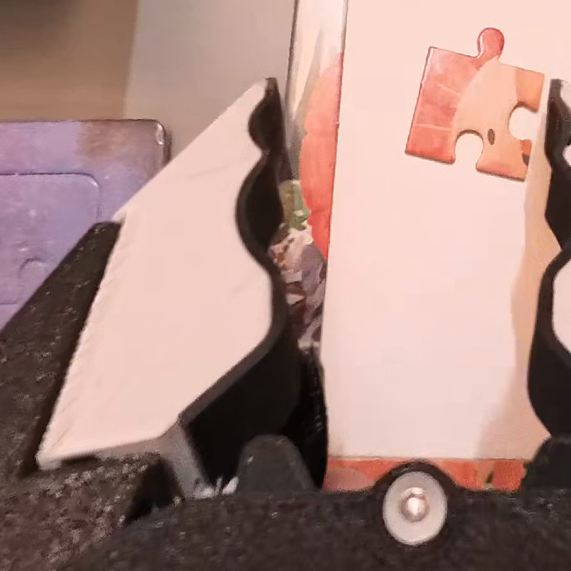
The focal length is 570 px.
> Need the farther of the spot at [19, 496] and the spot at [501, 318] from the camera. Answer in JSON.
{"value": "spot at [501, 318]"}
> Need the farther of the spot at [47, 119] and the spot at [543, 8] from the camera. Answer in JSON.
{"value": "spot at [47, 119]"}
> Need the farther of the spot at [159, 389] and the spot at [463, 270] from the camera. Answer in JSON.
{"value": "spot at [463, 270]"}
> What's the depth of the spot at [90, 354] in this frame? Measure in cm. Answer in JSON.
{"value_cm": 8.1}
